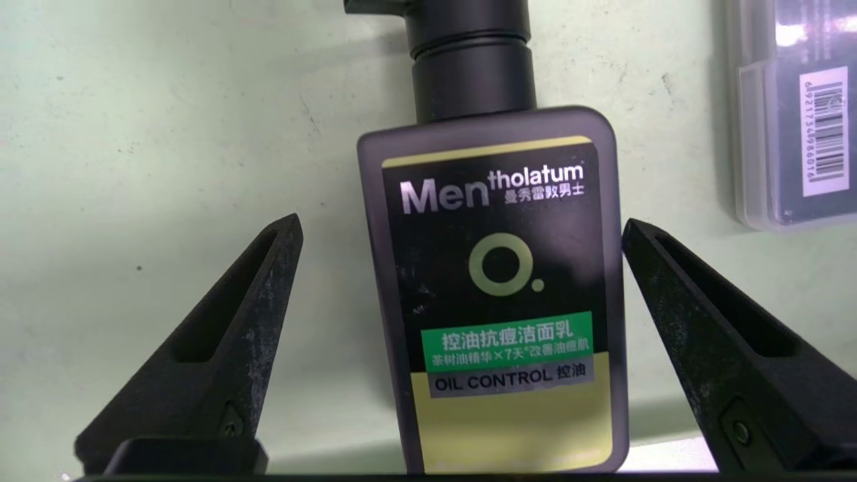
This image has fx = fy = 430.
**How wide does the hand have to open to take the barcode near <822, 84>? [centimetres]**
1.3 centimeters.

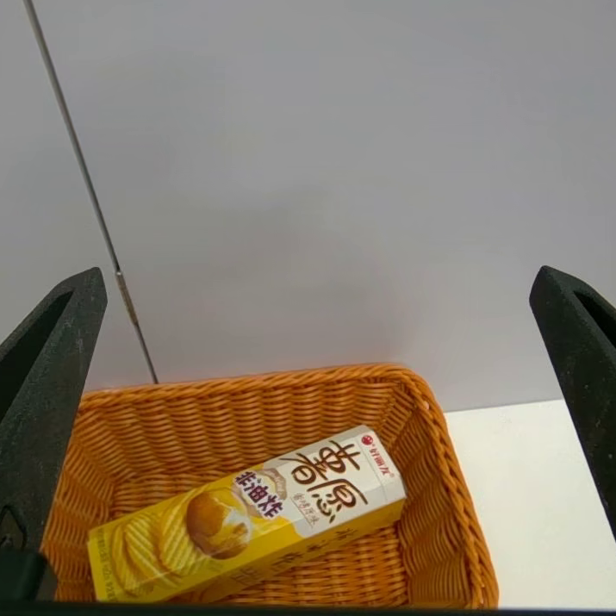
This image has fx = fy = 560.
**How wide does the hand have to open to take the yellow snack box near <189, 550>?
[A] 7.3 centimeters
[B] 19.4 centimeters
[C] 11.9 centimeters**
A

